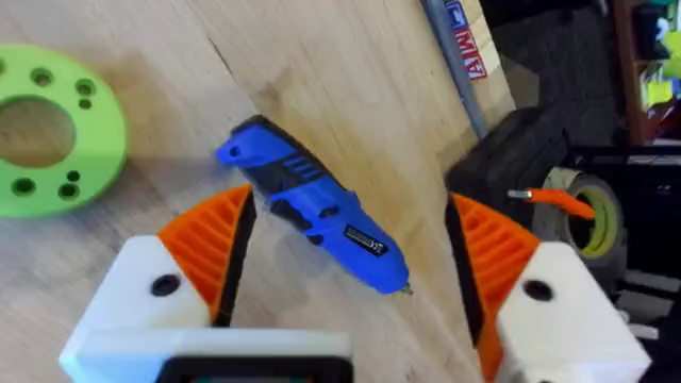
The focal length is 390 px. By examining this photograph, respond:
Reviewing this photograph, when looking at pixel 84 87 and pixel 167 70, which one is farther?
pixel 167 70

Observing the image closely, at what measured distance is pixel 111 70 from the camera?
23.8 centimetres

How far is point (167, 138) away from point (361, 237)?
16.0 centimetres

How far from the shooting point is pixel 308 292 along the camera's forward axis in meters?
0.335

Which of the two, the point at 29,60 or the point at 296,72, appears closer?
the point at 29,60

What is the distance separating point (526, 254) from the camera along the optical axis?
0.471 feet

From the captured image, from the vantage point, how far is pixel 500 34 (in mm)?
1970

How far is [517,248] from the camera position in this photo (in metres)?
0.147

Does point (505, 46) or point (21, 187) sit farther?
point (505, 46)

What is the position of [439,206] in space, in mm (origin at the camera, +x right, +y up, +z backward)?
(106, -24, -437)

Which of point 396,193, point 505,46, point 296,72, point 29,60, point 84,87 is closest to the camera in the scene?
point 29,60

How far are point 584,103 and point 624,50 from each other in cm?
173.4

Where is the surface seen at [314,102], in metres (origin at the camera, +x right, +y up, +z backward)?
(-0.026, 0.071, -0.329)

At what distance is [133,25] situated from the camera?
24.4cm

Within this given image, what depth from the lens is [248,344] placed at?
9.8 cm

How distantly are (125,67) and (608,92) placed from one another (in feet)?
10.921

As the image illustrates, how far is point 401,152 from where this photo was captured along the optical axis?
0.395 metres

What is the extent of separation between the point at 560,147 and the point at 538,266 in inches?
15.69

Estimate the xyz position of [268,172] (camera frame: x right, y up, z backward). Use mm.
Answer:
(-54, 9, -274)

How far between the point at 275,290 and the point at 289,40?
20.2 centimetres

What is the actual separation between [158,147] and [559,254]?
23.8cm

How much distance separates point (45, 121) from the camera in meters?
0.217

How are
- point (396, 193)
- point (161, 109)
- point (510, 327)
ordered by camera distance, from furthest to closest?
point (396, 193), point (161, 109), point (510, 327)
